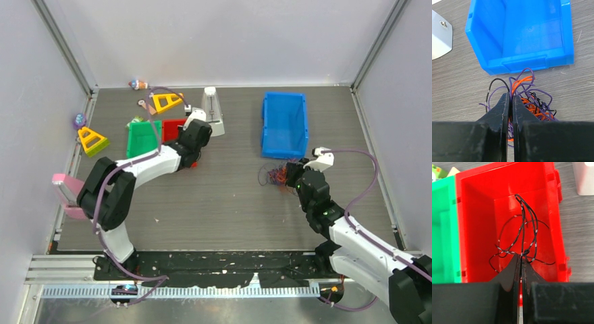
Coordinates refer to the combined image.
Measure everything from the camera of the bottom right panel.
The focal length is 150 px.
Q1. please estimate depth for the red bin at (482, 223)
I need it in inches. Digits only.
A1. 8.3

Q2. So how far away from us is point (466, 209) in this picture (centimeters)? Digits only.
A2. 18.5

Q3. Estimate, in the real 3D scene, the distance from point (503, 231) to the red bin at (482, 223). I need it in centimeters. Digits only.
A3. 4.3

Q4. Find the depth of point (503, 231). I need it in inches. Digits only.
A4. 9.6

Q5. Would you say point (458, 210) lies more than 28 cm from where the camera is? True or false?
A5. false

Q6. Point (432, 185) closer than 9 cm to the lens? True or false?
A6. false

